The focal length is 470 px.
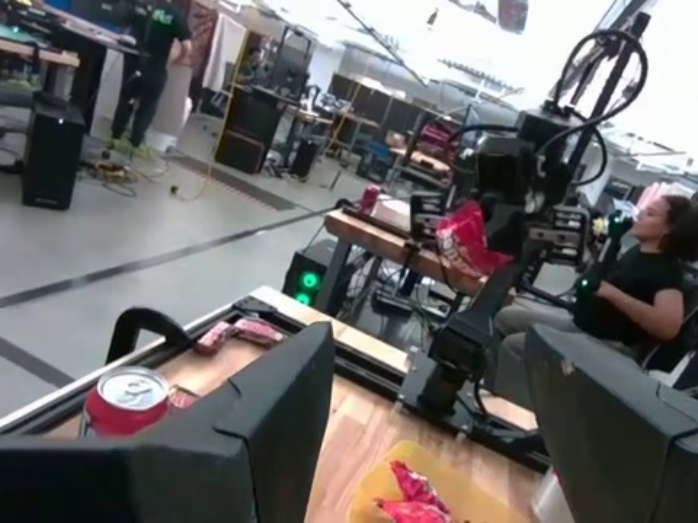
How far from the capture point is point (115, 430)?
0.39m

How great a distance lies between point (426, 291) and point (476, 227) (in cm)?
277.6

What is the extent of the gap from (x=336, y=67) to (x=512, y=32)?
6.536 feet

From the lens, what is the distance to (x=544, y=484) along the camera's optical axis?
602 mm

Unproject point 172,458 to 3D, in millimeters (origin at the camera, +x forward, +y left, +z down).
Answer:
(43, 16, 18)

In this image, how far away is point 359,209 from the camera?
2.03 meters

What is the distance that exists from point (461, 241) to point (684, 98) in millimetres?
5146

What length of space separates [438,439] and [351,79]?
533.5 centimetres

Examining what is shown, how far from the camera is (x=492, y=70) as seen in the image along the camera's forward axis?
16.136 ft

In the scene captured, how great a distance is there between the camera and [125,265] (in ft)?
9.25

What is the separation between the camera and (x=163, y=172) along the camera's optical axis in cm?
479.9

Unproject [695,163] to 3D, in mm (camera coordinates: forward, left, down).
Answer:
(4331, -3422, -971)

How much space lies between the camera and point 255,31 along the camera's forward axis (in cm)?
549.9

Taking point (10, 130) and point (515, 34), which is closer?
point (10, 130)

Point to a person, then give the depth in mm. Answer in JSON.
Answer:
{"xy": [658, 276], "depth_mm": 1829}

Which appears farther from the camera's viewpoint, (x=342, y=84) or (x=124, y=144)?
(x=342, y=84)

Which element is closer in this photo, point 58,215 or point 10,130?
point 58,215

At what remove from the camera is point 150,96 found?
4.69 metres
